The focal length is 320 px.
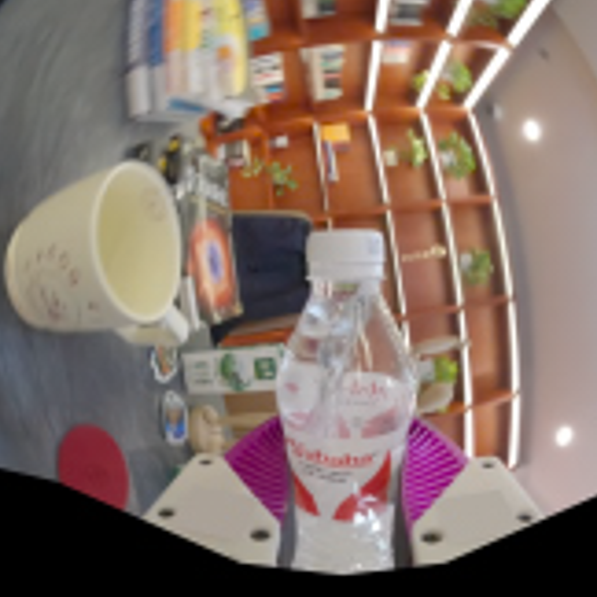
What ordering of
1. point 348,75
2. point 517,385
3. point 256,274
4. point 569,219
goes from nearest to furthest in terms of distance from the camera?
point 256,274 < point 569,219 < point 348,75 < point 517,385

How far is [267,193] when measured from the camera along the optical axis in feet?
7.563

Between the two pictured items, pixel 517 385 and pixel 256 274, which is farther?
pixel 517 385

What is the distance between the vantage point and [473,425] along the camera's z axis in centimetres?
224.7

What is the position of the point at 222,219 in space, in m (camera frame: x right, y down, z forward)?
(-0.113, -0.113, 0.453)

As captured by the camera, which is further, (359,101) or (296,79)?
(359,101)

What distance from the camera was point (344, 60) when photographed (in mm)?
1737

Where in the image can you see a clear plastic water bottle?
(344, 381)

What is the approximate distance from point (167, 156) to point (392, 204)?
2.075 meters

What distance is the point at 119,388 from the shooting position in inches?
9.86

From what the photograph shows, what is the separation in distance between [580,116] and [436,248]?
1464mm

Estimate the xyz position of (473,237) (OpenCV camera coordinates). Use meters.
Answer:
(1.345, -0.468, 2.205)

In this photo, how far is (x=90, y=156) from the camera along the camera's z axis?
0.225 meters

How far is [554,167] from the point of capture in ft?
4.696

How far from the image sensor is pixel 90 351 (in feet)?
0.723

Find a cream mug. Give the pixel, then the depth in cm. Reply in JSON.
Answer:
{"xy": [90, 248], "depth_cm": 11.2}

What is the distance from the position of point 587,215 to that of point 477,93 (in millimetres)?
1290

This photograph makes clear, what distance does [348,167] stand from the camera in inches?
92.15

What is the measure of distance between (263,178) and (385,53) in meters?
1.268
